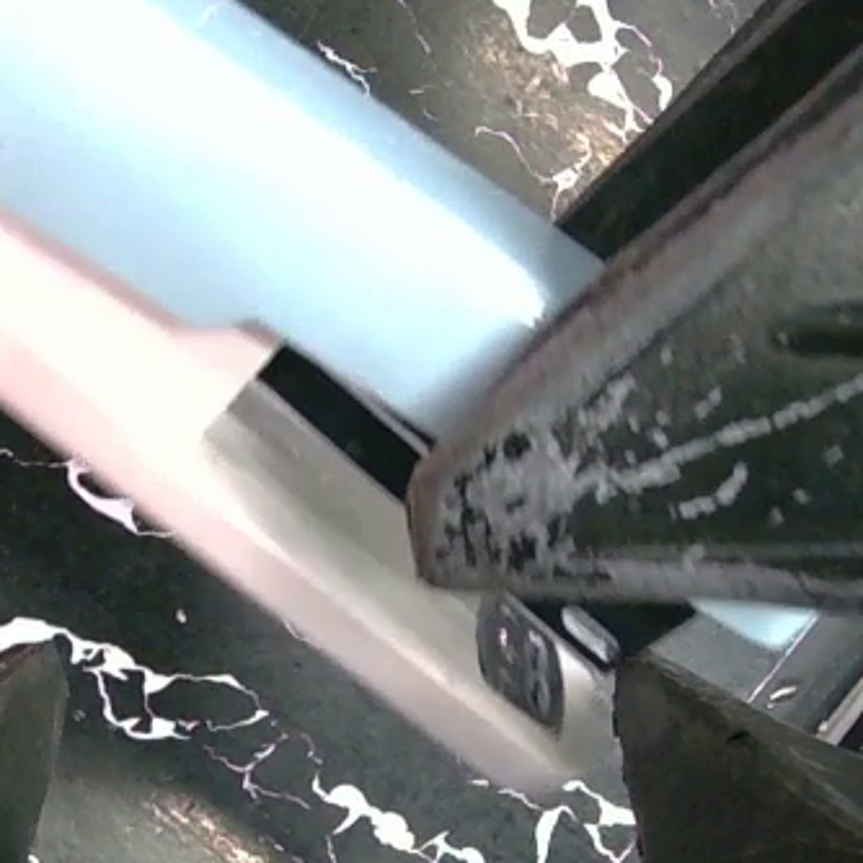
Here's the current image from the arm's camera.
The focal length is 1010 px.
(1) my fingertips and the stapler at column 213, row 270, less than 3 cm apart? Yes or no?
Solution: No.
